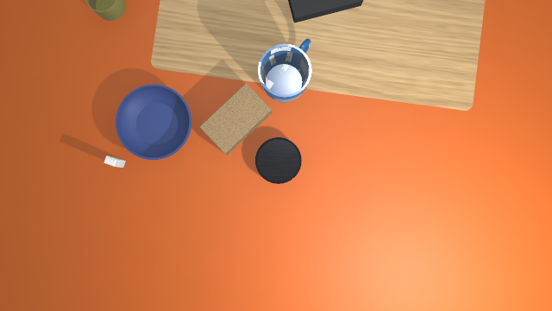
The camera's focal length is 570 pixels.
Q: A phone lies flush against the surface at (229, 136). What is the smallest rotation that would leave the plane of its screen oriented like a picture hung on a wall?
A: Roughly 90 degrees
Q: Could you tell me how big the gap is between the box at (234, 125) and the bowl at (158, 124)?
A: Roughly 1.7cm
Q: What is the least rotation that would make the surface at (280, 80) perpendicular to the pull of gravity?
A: Roughly 0 degrees
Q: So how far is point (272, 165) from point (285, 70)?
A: Roughly 18.5cm
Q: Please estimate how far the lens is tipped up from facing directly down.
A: Roughly 3 degrees
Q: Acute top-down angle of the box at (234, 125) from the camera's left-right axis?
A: Roughly 44 degrees
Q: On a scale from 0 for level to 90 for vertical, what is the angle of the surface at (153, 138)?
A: Roughly 0 degrees
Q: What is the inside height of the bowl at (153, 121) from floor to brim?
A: Roughly 3.0cm
